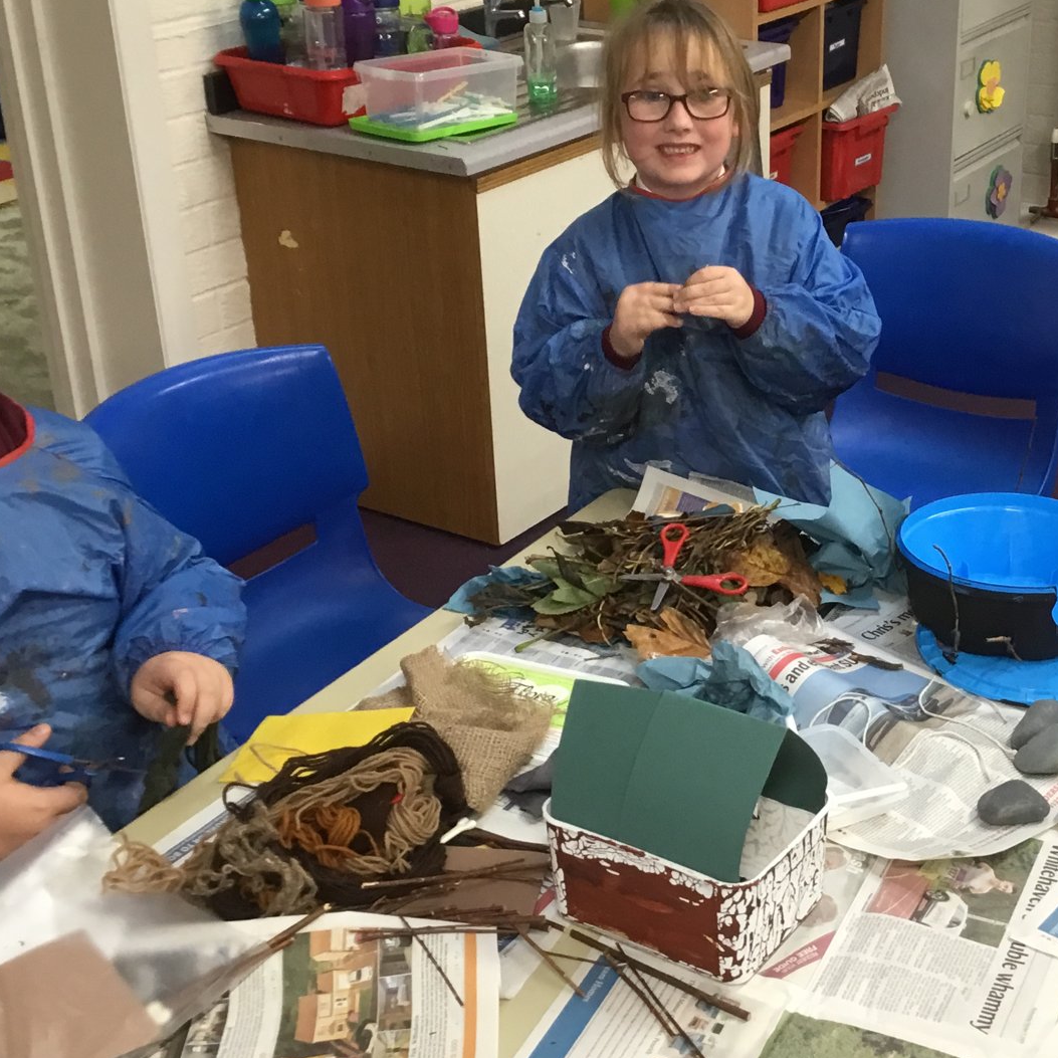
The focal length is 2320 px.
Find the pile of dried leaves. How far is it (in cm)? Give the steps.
Pixel: (636, 552)
Endpoints: (472, 602), (838, 581)
Apparent size = √((838 - 472)² + (602 - 581)²) = 367 px
True size ≈ 29.7 cm
Distance = focal length · true size / apparent size = 2320 · 29.7 / 367 = 187.7 cm
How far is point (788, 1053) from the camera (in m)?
1.44
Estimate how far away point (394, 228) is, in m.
3.08
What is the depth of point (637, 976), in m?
1.49
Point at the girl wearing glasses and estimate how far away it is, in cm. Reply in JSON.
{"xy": [692, 286], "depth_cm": 201.3}
